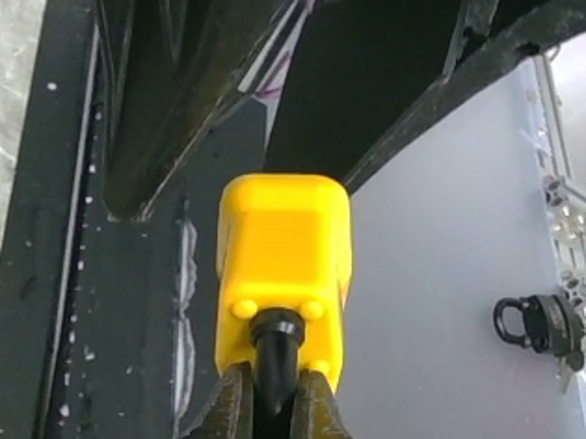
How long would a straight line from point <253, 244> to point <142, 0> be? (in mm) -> about 59 millimeters
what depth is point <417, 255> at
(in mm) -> about 589 millimeters
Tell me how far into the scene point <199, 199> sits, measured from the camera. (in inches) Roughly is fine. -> about 18 inches
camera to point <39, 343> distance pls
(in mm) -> about 365 millimeters
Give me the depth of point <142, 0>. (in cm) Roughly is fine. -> about 16 centimeters
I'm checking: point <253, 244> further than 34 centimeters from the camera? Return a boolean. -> false
